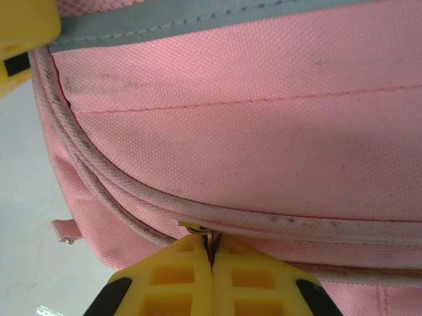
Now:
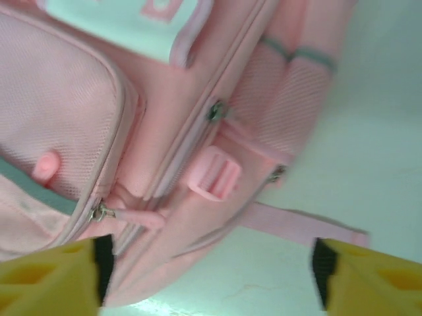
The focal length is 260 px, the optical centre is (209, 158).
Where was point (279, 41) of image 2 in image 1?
out of view
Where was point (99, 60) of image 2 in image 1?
out of view
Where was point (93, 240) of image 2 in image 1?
on the gripper
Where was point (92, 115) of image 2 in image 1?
out of view
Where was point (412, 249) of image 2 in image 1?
out of view
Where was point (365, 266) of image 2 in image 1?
on the gripper
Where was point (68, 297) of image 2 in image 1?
on the gripper
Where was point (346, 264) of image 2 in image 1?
on the gripper
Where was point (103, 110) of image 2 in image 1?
out of view
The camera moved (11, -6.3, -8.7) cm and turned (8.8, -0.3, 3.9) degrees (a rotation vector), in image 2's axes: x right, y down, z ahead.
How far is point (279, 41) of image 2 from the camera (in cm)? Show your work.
In image 1: out of view, so can't triangulate
Depth ~ 19.1 cm
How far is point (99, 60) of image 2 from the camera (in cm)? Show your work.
In image 1: out of view, so can't triangulate
Depth ~ 16.4 cm
